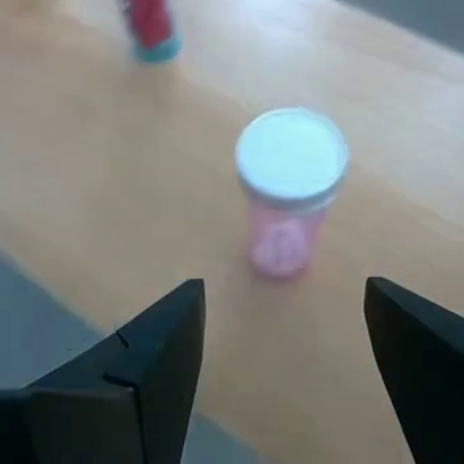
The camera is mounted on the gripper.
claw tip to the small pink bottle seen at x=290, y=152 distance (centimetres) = 4
